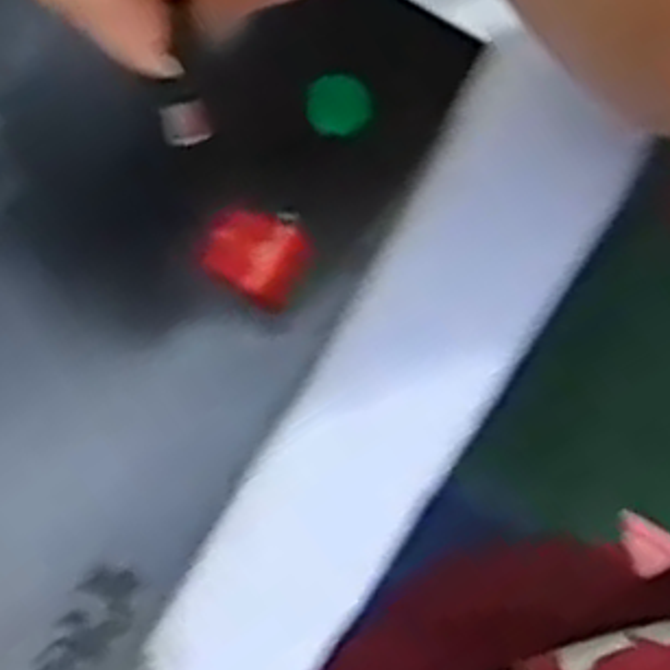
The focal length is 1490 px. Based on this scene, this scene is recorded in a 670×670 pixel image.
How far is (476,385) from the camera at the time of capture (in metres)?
0.40

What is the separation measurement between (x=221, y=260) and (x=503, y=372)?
0.301ft

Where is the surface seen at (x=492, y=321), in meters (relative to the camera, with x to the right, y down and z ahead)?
(0.041, -0.004, 0.391)

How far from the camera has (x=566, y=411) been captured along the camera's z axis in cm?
87.6

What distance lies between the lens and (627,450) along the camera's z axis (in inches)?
34.36

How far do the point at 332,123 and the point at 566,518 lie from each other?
0.59 m

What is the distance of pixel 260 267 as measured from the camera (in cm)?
34.2

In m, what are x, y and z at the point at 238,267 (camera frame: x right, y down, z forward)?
(-0.022, -0.016, 0.344)

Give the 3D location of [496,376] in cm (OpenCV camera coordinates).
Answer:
(4.2, 1.1, 39.6)

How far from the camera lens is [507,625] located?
20.70 inches

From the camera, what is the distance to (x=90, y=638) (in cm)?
32.7

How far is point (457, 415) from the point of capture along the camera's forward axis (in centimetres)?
39.7

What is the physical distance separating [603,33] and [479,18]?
32mm

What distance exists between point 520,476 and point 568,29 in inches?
22.04

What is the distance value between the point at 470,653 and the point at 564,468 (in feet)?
1.25

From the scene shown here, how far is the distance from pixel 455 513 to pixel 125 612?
0.884 ft

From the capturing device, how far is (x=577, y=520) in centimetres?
89.7

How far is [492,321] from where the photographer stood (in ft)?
1.28
